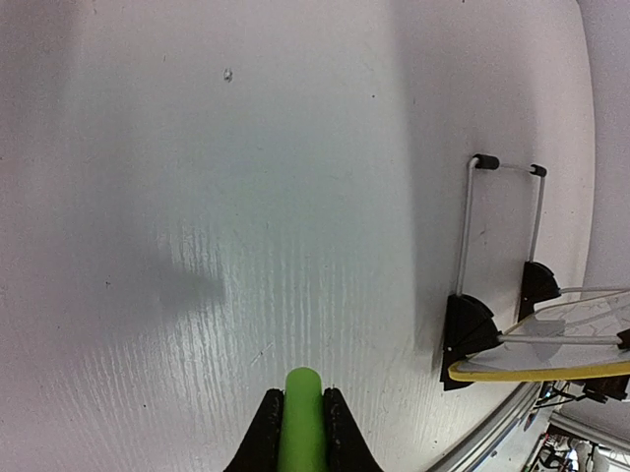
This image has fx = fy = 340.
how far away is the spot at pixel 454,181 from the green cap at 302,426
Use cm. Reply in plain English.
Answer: The spot at pixel 454,181 lies at a distance from the green cap at 302,426 of about 18.5 cm.
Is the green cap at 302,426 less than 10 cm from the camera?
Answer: Yes.
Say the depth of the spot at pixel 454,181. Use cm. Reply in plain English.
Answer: In this image, the depth of the spot at pixel 454,181 is roughly 20.7 cm.
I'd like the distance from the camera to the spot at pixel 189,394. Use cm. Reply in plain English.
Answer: The estimated depth of the spot at pixel 189,394 from the camera is 12.9 cm.
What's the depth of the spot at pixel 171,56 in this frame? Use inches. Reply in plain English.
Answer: Seen from the camera, the spot at pixel 171,56 lies at a depth of 4.2 in.
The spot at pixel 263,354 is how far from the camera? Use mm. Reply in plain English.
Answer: The distance between the lens and the spot at pixel 263,354 is 146 mm.
